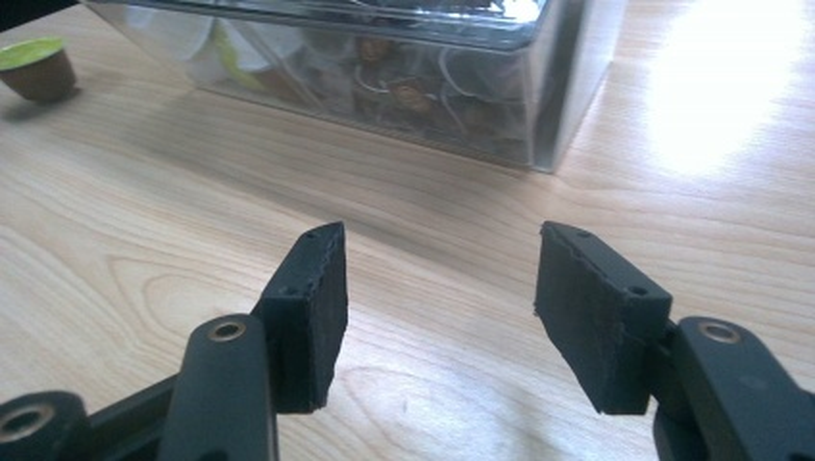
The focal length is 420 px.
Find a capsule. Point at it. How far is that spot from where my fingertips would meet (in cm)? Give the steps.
Where the fingertips would meet: at (439, 254), depth: about 11.2 cm
Capsule: at (35, 64), depth: about 28.1 cm
Forward = object depth - fingertip depth = 28.1 - 11.2 = 16.9 cm
Right of the fingertips: about -25.9 cm
Down from the fingertips: about -11.8 cm
Straight-line distance = sqrt(forward^2 + right^2 + down^2) = sqrt(16.9^2 + (-25.9)^2 + (-11.8)^2) = 33.1 cm
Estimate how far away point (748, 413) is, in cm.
5.0
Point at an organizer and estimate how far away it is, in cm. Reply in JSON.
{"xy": [383, 66], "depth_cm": 17.1}
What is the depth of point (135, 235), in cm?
19.7
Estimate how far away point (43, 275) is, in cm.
18.5
